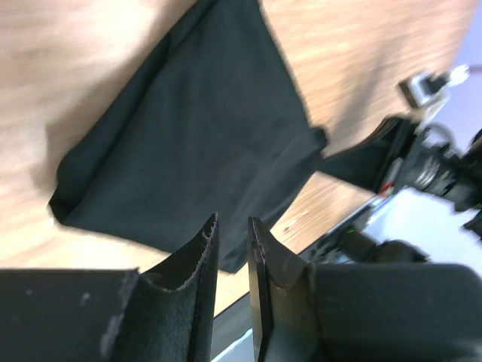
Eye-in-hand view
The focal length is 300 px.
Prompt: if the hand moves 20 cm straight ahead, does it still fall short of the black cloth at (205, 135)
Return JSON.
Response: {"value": false}

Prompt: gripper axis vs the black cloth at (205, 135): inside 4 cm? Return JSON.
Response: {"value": true}

